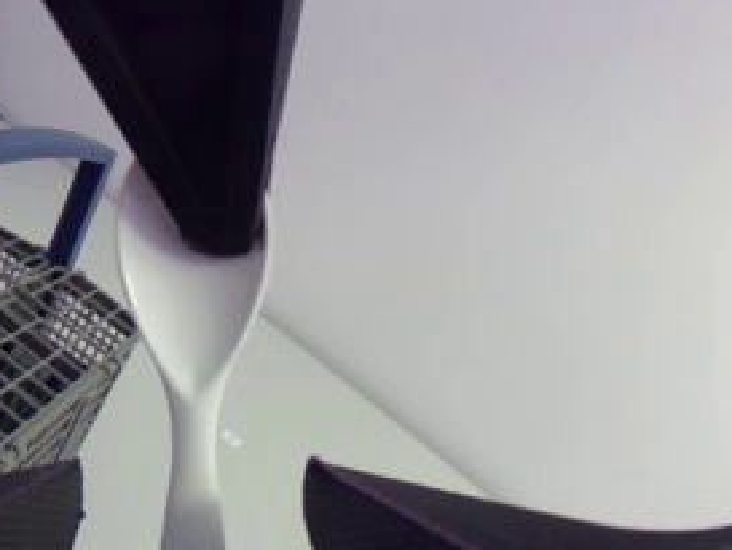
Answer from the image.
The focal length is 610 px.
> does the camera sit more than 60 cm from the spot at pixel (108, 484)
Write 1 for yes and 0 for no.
0
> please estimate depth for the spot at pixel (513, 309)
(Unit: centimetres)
It's 71.2 cm away.
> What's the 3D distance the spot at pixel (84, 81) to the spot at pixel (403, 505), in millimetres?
Somewhere around 917 mm.
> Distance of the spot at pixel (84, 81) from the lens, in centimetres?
Close to 82.4 cm.
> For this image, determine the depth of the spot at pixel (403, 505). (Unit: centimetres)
I'd say 8.0 cm.
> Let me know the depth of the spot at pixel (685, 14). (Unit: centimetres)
Its depth is about 61.0 cm.
